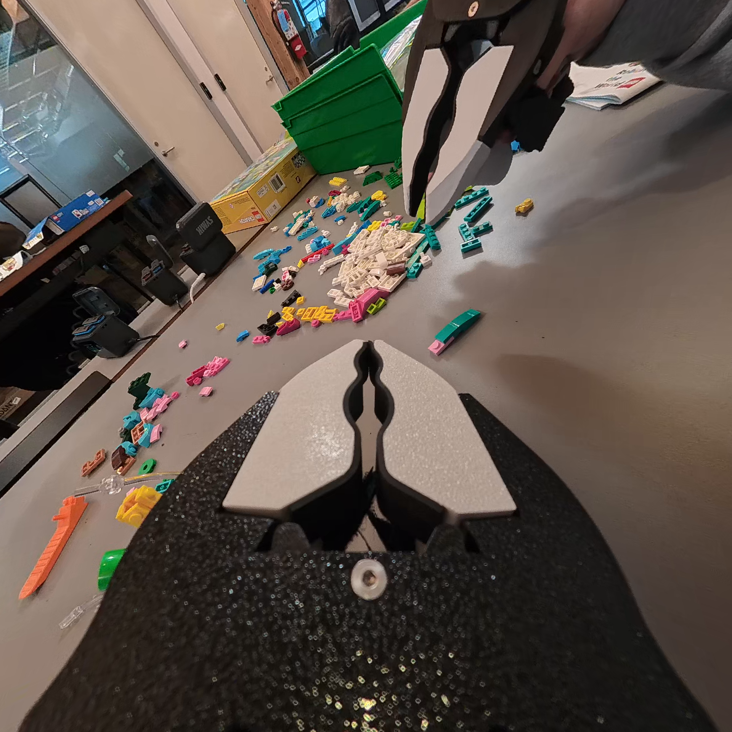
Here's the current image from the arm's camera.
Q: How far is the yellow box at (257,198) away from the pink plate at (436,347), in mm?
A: 507
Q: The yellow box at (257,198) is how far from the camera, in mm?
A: 543
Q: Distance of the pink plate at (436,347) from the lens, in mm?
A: 197
